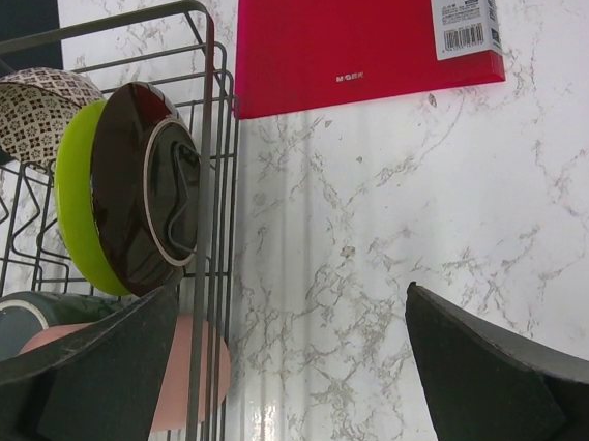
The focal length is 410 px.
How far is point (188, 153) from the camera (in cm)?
32.3
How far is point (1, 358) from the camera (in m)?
0.277
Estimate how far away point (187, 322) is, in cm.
30.5
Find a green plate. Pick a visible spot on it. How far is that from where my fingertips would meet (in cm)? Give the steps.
Where the fingertips would meet: at (290, 295), depth ≈ 14.9 cm
Green plate: at (80, 233), depth ≈ 25.6 cm
Forward = object depth − fingertip depth = 25.6 − 14.9 = 10.7 cm
Right of the fingertips ≈ -13.5 cm
Down from the fingertips ≈ -2.4 cm
Distance = √(forward² + right² + down²) = √(10.7² + (-13.5)² + (-2.4)²) = 17.4 cm
